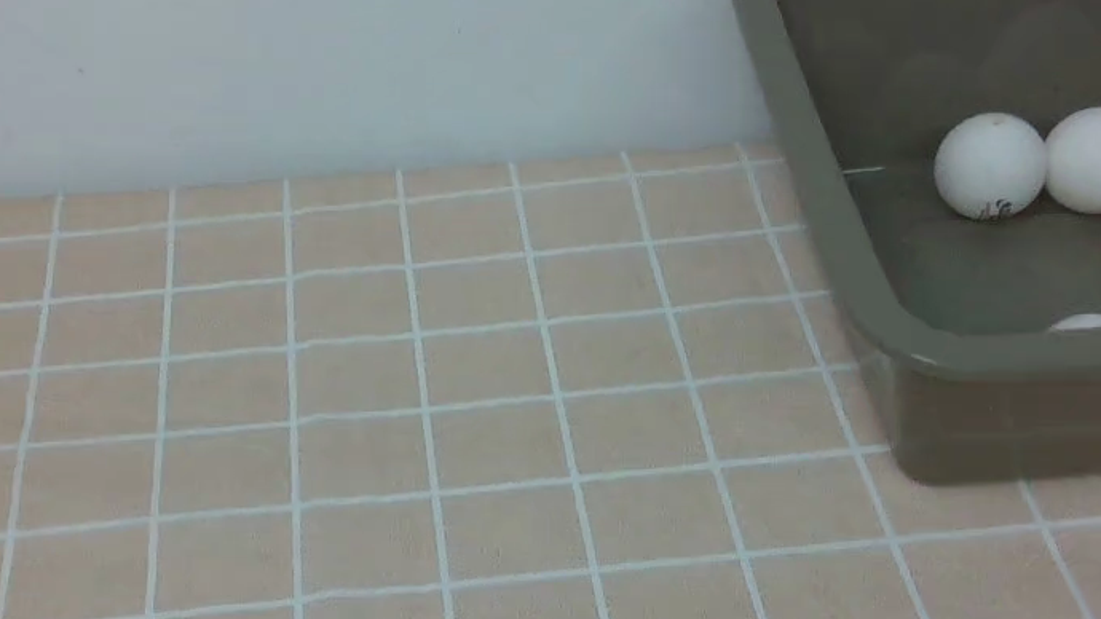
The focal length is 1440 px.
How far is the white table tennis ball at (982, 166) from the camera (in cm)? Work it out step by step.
Actual span ≈ 4.0 cm
Edge pixels: (934, 166), (1045, 166)
Span in the image = 1045 - 934 = 111 px
Depth = focal length × actual span / span in the image = 1440 × 4.0 / 111 = 51.9 cm
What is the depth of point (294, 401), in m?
0.521
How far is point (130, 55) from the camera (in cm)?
57.3
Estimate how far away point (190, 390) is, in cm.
52.7
